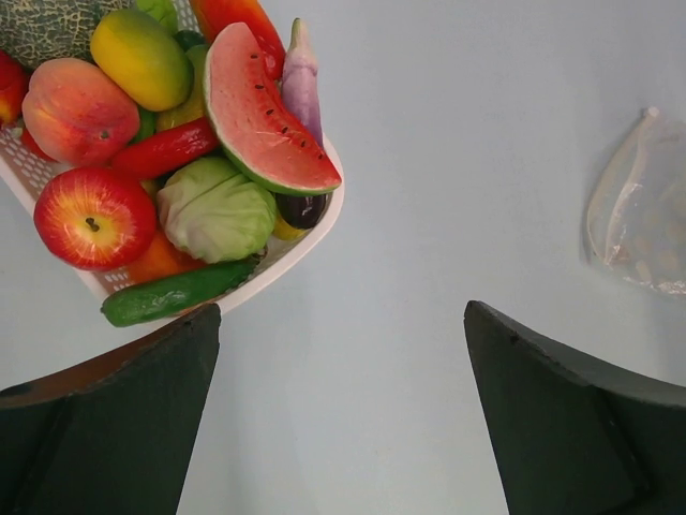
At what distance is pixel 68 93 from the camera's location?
300 mm

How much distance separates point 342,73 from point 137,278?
1.065 feet

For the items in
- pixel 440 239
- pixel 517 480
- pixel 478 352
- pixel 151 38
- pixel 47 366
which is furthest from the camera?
pixel 440 239

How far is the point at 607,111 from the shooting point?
1.814 feet

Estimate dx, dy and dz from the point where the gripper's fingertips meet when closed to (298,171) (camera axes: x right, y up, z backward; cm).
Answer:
(-3.7, 8.4, -18.2)

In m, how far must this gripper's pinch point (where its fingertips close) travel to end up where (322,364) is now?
0.301

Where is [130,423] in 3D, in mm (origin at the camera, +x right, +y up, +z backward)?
(-46, -35, -87)

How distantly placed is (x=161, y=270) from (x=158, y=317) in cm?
4.3

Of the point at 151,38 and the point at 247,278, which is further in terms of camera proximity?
the point at 247,278

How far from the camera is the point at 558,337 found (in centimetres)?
49.0

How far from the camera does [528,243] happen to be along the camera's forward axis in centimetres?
50.3

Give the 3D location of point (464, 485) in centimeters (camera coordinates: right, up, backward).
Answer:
(12.6, -24.7, -44.3)

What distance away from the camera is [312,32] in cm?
49.7

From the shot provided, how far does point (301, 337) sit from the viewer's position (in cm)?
43.4

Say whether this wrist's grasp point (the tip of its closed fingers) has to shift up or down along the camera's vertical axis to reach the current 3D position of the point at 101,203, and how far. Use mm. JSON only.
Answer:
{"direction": "up", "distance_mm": 54}

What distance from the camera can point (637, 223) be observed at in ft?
1.753

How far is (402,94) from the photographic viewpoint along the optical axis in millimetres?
505

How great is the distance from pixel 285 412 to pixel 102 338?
0.193 meters

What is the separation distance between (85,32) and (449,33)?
0.409 meters

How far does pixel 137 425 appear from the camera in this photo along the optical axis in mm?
90

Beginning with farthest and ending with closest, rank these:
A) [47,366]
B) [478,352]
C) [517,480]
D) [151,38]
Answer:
[47,366] > [151,38] > [478,352] > [517,480]

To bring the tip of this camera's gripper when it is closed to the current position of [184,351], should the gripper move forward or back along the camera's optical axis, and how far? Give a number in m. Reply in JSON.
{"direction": "back", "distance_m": 0.033}

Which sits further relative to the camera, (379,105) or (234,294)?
(379,105)

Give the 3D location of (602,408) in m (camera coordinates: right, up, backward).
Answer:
(0.043, -0.026, -0.069)

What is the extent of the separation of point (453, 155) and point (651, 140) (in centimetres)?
28.7

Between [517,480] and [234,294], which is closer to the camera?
[517,480]

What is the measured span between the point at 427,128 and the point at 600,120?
245mm
